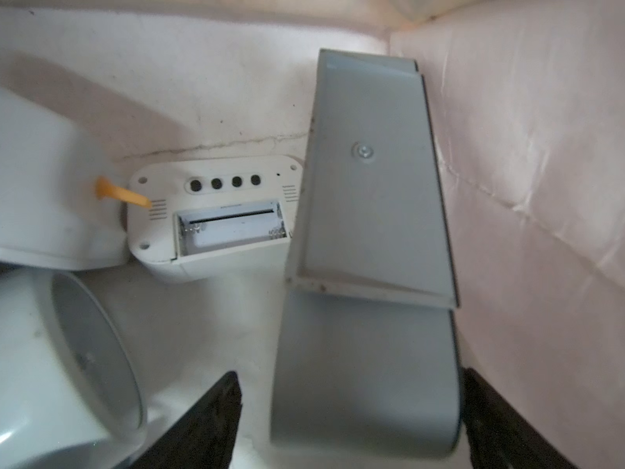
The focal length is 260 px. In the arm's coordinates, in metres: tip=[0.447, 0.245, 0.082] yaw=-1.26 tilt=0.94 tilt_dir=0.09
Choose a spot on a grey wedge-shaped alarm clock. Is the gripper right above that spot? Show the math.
Grey wedge-shaped alarm clock: at (369, 203)
Spot straight below the gripper: (350, 385)
Offset right in the picture: about -0.008 m (as if seen from straight overhead; perspective puts the point's pixel right of the landing spot)
Offset up in the picture: about 0.045 m
Picture right, in the arm's axes = (cos(yaw), sin(yaw)) = (cos(-1.26), sin(-1.26)) = (0.306, -0.952)
Picture up, in the arm's axes = (-sin(yaw), cos(yaw)) = (0.952, 0.306)
Move = offset right * picture right + offset up * picture up = -0.008 * (0.306, -0.952) + 0.045 * (0.952, 0.306) = (0.040, 0.021) m
Target = tip + move = (0.447, 0.245) + (0.040, 0.021) = (0.487, 0.266) m
Distance to move = sqrt(0.040^2 + 0.021^2) = 0.045 m
Lined up (within 0.02 m)? 0.045 >= 0.02, so no
